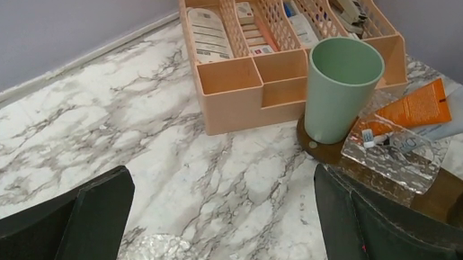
**Question:** What lateral direction should the gripper take to approach the orange tube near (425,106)?
**Answer:** right

**Question:** Which direction, right or left, takes the gripper closer to the mint green cup?
**Answer:** right

**Question:** Moving the mint green cup toward the orange tube: up or down, as seen in the picture?
**Answer:** down

